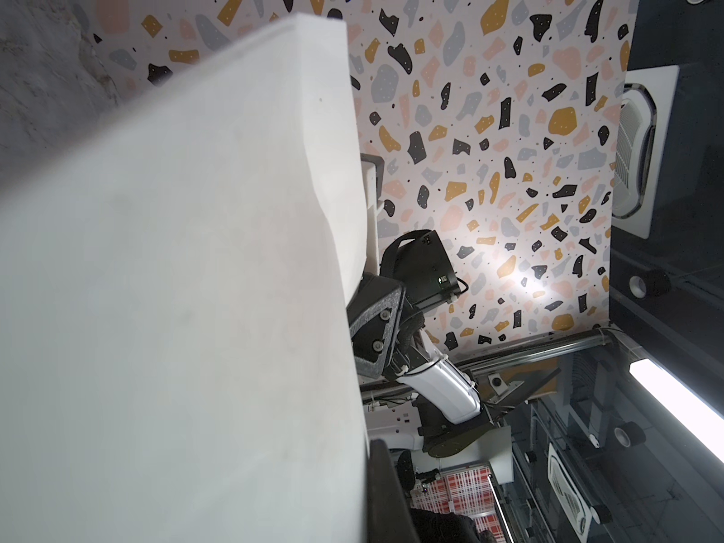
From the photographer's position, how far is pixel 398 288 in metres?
0.208

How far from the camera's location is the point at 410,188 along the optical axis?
67.5 centimetres

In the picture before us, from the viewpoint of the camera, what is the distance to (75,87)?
1.402 ft

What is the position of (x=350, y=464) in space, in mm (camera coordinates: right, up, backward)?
(-3, -44, -73)

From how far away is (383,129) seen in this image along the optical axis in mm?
619

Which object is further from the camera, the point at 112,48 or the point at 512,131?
the point at 512,131

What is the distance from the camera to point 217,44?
21.08 inches

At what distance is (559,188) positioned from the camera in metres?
0.698

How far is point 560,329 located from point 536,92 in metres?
0.601

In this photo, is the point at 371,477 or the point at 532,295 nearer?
the point at 371,477

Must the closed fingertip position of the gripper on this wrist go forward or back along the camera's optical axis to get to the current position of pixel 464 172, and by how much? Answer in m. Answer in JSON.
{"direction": "forward", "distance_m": 0.575}

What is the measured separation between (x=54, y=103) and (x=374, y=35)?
474 mm

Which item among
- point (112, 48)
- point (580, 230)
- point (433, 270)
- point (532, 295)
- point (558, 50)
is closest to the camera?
point (433, 270)

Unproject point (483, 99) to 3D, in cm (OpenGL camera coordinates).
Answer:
(24.2, 31.9, -60.9)

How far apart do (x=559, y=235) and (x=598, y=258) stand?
0.454ft

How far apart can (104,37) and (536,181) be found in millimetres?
846

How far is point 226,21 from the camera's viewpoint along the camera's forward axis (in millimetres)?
523

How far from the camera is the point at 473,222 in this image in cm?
71.8

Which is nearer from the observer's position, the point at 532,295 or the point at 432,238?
the point at 432,238

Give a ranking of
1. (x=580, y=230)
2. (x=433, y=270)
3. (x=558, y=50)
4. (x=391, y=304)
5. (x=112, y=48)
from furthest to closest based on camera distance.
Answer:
(x=580, y=230) → (x=558, y=50) → (x=112, y=48) → (x=433, y=270) → (x=391, y=304)

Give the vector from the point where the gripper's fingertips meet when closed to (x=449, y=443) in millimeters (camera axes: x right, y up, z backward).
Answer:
(135, -200, -373)

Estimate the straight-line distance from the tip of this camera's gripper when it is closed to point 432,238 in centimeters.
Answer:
22.6

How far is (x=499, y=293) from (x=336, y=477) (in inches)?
32.45

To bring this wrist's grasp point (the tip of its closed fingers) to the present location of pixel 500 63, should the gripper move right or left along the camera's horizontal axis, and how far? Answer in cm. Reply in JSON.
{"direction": "right", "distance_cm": 26.1}

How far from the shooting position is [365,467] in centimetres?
7.6

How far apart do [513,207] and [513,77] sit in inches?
9.83

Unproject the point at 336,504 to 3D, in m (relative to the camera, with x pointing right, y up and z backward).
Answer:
(-0.005, -0.047, -0.064)
